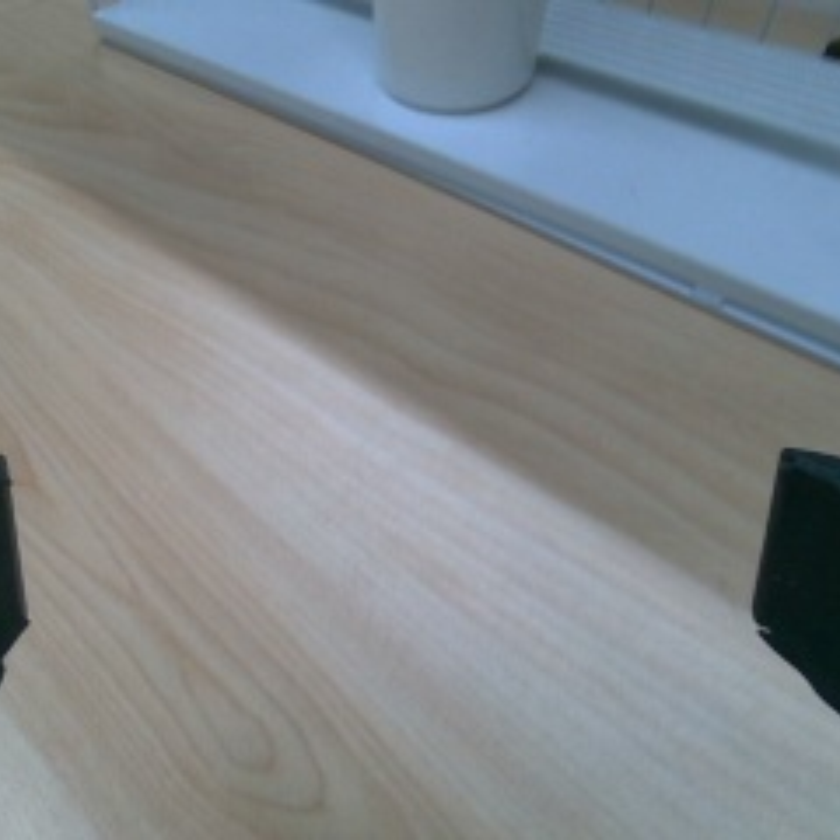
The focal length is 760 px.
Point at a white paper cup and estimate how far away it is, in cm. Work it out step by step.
Pixel: (460, 43)
Opposite edges: (379, 56), (533, 56)
Apparent size = 533 - 379 = 154 px
Physical size ≈ 5.9 cm
Depth = focal length * physical size / apparent size = 760 * 5.9 / 154 = 29.1 cm
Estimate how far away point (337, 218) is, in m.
0.288
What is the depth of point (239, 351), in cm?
24.7
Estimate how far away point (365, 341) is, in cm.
24.6
